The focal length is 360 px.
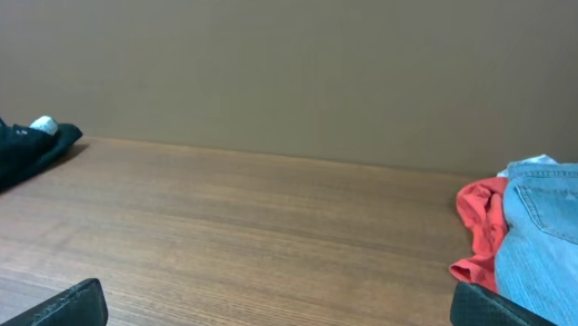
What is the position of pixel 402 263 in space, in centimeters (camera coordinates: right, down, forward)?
(12.4, 10.9, 39.1)

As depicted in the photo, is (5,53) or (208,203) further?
(5,53)

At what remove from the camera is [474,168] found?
58.7cm

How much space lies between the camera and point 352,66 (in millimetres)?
560

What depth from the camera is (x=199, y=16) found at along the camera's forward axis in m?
0.584

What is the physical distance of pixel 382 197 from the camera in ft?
1.708

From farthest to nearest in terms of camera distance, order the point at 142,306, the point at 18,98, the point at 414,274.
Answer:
the point at 18,98
the point at 414,274
the point at 142,306

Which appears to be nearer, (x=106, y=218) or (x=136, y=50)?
(x=106, y=218)

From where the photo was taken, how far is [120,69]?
2.184ft

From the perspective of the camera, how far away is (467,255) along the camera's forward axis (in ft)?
1.321

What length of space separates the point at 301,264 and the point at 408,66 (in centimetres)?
33.9

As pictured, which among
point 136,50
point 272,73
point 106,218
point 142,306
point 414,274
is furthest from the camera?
point 136,50

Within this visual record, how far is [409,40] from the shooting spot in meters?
0.525

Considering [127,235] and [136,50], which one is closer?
[127,235]

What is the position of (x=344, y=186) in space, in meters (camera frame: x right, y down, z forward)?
(0.084, 0.036, 0.553)

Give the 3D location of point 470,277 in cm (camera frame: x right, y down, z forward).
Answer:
(18.3, 11.5, 36.1)

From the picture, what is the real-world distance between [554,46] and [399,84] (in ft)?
0.669

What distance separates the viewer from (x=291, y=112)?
0.621 m

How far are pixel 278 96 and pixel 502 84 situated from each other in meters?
0.341

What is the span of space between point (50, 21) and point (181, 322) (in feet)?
2.057

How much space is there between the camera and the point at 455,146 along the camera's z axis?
1.895 ft

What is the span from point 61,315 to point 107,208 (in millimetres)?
466

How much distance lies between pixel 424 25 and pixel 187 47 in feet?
1.244
